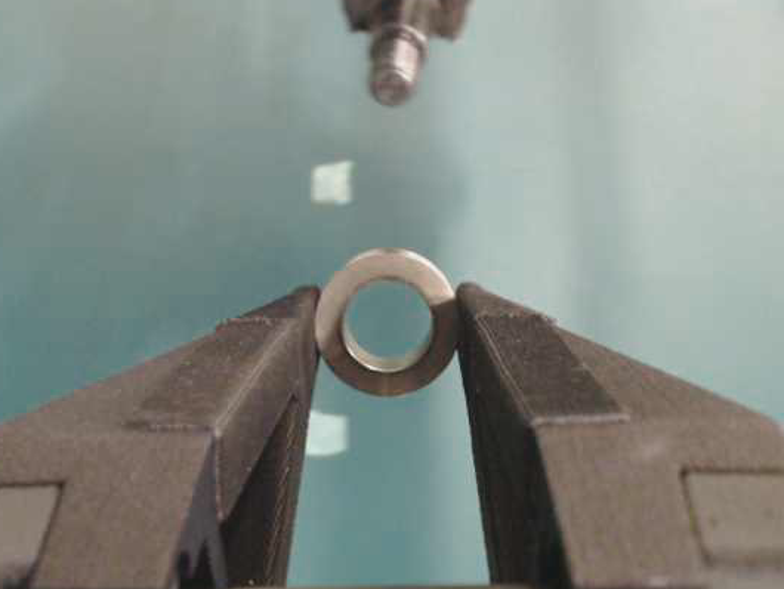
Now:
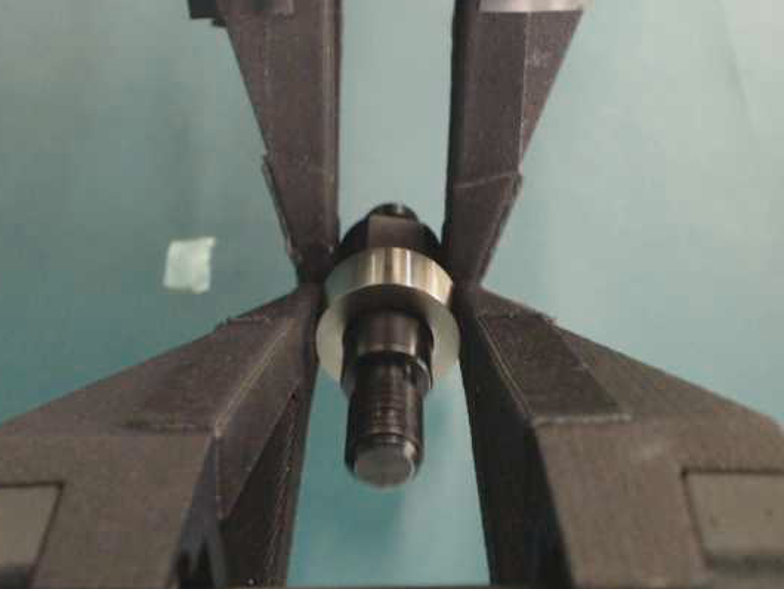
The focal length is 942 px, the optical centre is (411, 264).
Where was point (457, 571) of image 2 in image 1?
hidden
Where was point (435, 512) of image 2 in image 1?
hidden
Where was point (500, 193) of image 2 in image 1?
moved
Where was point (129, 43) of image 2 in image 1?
[257, 9]
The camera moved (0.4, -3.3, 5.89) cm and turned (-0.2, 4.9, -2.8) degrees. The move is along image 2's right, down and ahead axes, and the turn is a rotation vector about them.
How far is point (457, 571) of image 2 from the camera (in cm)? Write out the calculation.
Same point in image 1: hidden, so can't triangulate
Depth by eye ≈ 23.0 cm
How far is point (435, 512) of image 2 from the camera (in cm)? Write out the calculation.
Same point in image 1: hidden, so can't triangulate
Depth by eye ≈ 23.7 cm
